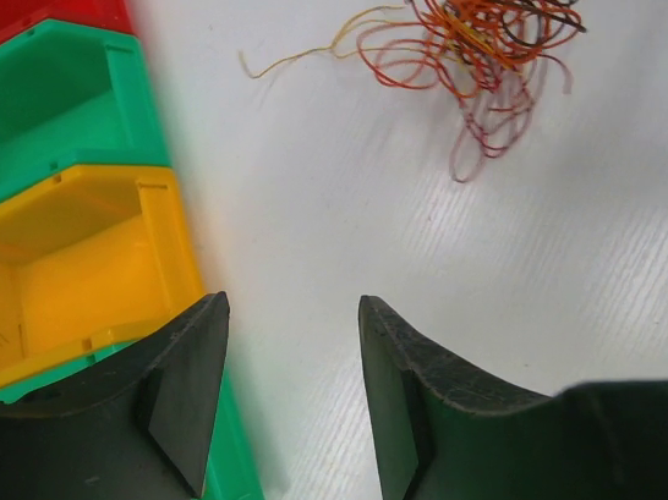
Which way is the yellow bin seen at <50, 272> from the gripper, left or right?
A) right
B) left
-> B) left
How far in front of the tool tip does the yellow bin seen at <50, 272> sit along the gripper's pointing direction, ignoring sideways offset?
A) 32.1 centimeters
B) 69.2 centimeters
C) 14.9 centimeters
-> C) 14.9 centimeters
